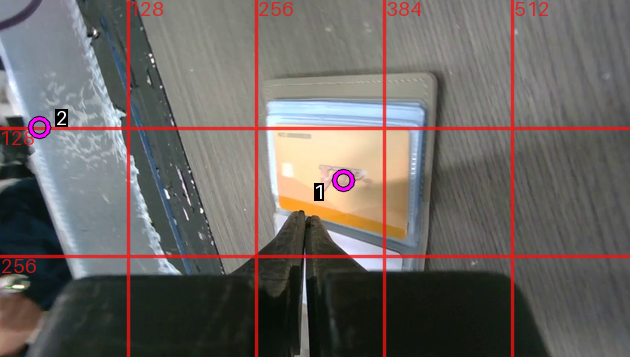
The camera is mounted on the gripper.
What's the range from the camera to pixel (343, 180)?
around 0.171 metres
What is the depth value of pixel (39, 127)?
around 0.549 metres
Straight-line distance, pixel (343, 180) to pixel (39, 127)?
around 0.623 metres
